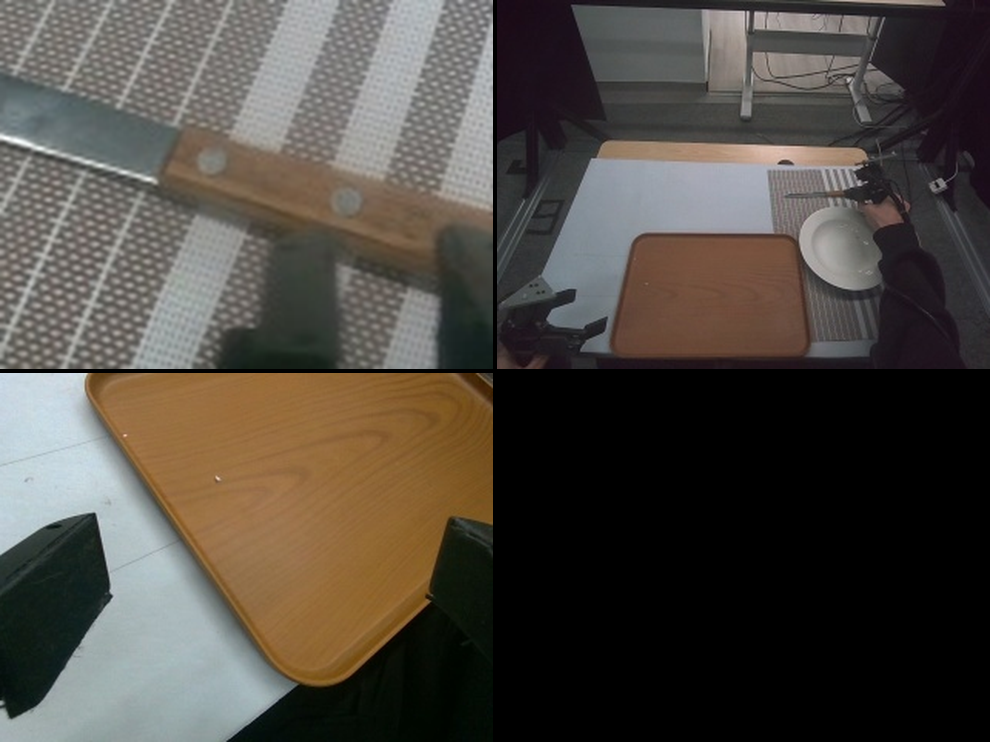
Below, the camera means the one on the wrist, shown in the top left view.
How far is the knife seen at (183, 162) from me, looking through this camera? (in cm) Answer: The depth is 15cm.
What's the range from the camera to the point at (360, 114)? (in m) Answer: It's 0.16m away.
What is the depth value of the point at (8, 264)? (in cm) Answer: 15cm.
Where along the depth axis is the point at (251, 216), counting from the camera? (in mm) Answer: 145mm or so.
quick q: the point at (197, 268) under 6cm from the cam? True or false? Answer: False.
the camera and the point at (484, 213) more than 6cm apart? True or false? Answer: True.
